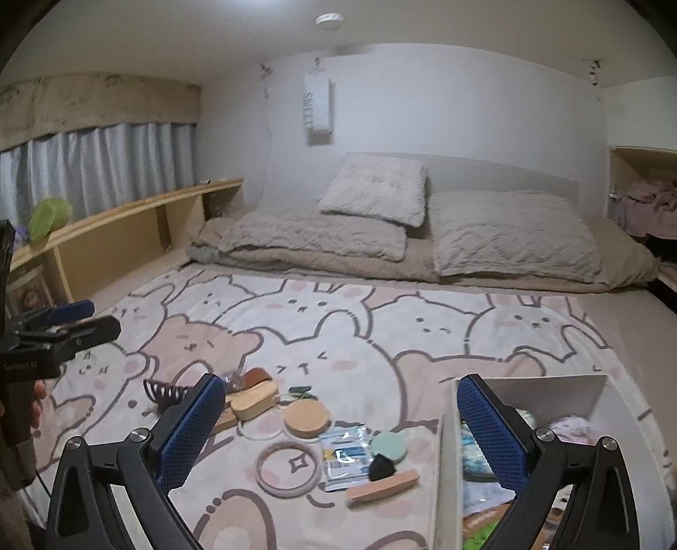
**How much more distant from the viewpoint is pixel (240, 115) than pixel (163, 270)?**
The camera's distance to pixel (240, 115) is greater than its distance to pixel (163, 270) by 288 millimeters.

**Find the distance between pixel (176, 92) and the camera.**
In this image, the depth of pixel (176, 92) is roughly 1021 millimeters.

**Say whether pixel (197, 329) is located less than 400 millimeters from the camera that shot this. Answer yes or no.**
No.

